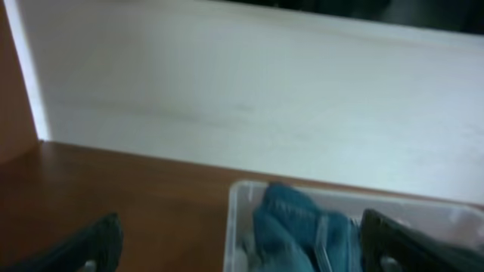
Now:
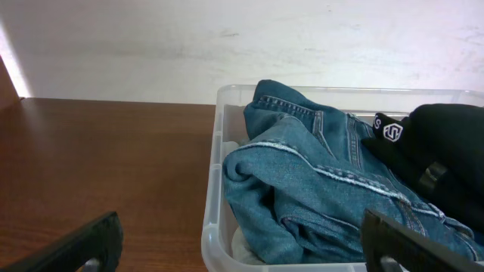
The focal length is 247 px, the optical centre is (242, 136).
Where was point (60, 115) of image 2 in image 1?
[75, 165]
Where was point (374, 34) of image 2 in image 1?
[382, 122]
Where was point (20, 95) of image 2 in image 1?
[39, 137]
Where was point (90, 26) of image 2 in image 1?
[117, 86]
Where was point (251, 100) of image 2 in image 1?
[261, 200]
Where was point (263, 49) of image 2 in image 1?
[276, 124]
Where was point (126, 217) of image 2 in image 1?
out of view
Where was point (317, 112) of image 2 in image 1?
[322, 218]
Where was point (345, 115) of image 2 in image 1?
[349, 221]
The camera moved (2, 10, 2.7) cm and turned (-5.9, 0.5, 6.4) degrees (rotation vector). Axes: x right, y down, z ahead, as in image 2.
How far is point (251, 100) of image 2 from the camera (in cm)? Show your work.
Same point in image 1: (261, 200)
Lens distortion: small
With the camera's turn undone = (261, 200) rotated by (5.9, -0.5, -6.4) degrees = (264, 171)
Parallax in y = 171 - 100 = 71 px
Pixels from centre = 171 - 136 = 35 px
Depth = (focal length * move down - pixels from centre * move ahead) / parallax = (247 * 10 - 35 * 2.7) / 71 = (2470 - 94.5) / 71 = 2375.5 / 71 = 33.5 cm
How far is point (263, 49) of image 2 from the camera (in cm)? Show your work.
Same point in image 1: (276, 124)
Lens distortion: small
With the camera's turn undone = (276, 124) rotated by (5.9, -0.5, -6.4) degrees = (271, 95)
Parallax in y = 95 - 49 = 46 px
Pixels from centre = 95 - 136 = -41 px
Depth = (focal length * move down - pixels from centre * move ahead) / parallax = (247 * 10 - (-41) * 2.7) / 46 = (2470 - (-110.7)) / 46 = 2580.7 / 46 = 56.1 cm
